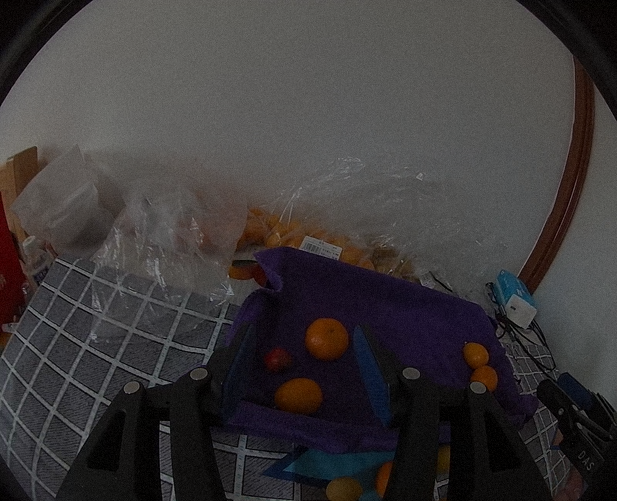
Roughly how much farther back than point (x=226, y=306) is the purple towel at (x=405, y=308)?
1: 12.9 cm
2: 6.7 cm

2

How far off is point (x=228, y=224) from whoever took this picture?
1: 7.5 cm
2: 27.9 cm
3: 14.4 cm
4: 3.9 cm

2

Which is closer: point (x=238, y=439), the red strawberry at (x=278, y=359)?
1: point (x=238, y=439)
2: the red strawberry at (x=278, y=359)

1

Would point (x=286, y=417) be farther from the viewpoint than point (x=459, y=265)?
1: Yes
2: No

2

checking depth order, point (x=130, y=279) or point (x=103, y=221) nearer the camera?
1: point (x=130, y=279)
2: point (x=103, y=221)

1

